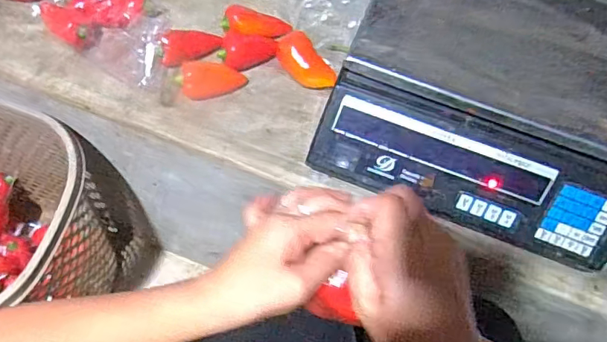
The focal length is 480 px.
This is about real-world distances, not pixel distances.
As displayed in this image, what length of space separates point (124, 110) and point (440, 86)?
37.7 centimetres

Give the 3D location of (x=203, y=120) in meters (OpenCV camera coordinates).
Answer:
(-0.129, -0.064, 0.607)

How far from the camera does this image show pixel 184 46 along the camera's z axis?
2.064ft

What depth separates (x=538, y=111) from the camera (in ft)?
1.77

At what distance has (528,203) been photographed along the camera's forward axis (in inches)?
21.71

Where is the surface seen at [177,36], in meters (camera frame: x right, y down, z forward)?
(-0.167, -0.175, 0.623)

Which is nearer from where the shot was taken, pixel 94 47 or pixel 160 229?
pixel 94 47

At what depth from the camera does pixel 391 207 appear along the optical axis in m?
0.29

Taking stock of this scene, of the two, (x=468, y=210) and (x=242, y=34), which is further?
(x=242, y=34)

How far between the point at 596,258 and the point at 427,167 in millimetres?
203

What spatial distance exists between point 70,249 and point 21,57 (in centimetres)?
27.6

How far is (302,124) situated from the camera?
62.2cm

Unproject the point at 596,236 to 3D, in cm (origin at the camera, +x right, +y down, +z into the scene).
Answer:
(30.6, 7.1, 54.7)

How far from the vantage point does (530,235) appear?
0.56 meters

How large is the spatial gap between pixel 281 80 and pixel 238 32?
8.8 centimetres

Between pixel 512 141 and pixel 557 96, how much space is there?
64mm

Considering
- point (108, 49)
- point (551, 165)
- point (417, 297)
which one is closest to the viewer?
point (417, 297)

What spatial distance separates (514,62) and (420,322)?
1.232 feet

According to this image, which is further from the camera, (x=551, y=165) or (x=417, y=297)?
(x=551, y=165)

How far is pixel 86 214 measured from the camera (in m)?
0.68

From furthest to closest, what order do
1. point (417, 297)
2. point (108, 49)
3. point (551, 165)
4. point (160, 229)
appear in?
point (160, 229) > point (108, 49) > point (551, 165) > point (417, 297)

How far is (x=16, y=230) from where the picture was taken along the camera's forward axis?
0.89m

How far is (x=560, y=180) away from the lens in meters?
0.54
